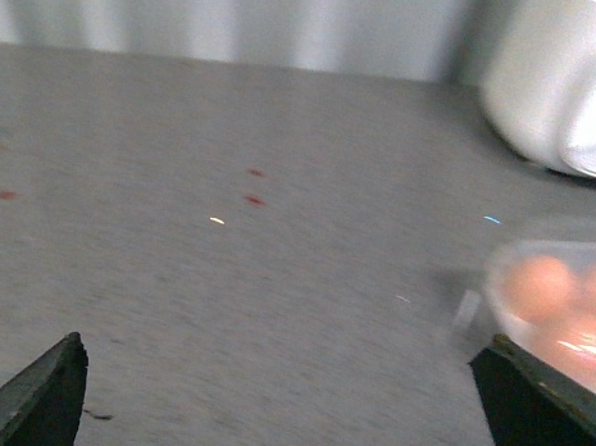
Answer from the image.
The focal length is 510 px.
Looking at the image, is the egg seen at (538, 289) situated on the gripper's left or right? Right.
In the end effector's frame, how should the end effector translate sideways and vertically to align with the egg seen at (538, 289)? 0.168 m to the right, 0.098 m down.
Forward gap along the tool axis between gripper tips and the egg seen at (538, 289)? Roughly 0.163 m.
